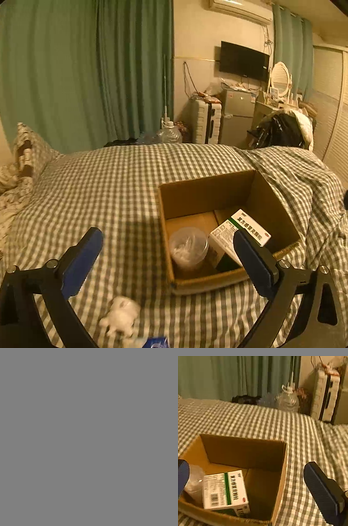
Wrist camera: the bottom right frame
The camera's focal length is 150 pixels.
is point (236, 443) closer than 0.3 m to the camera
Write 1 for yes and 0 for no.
0
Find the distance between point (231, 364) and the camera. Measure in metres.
About 1.88 m from the camera.
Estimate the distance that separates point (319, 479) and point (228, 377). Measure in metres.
Just about 2.08 m.
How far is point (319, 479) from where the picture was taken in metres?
I'd say 0.09 m.
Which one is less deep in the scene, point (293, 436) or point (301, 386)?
Point (293, 436) is nearer the lens.
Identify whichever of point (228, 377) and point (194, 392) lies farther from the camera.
Point (228, 377) is more distant.
